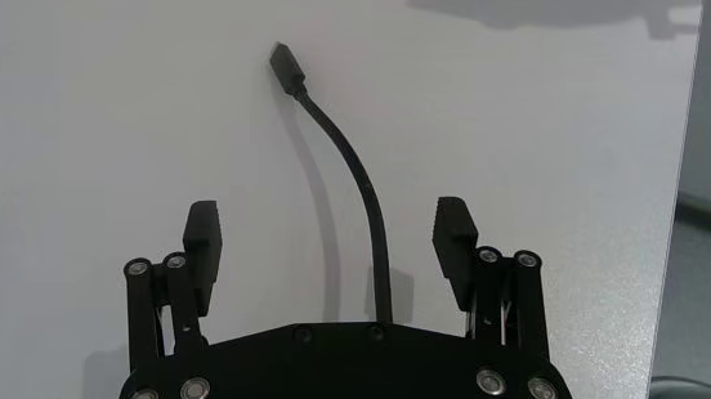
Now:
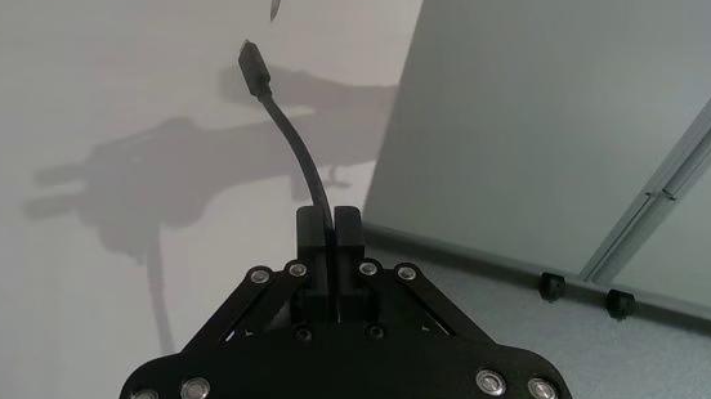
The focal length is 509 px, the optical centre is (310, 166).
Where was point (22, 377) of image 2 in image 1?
out of view
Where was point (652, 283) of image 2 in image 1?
out of view
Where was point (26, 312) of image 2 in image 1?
hidden
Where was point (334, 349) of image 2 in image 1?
on the gripper
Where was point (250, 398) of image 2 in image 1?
on the gripper
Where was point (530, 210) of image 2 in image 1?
out of view
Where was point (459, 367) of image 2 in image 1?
on the gripper
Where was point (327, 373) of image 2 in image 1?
on the gripper
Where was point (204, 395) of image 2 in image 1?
on the gripper
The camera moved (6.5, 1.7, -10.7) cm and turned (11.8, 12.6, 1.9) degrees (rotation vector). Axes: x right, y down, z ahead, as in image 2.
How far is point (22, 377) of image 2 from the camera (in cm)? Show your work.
Same point in image 1: out of view, so can't triangulate
Estimated depth ≈ 22.7 cm
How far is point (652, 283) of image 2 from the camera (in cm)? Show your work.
Same point in image 1: out of view, so can't triangulate
Estimated depth ≈ 95.1 cm
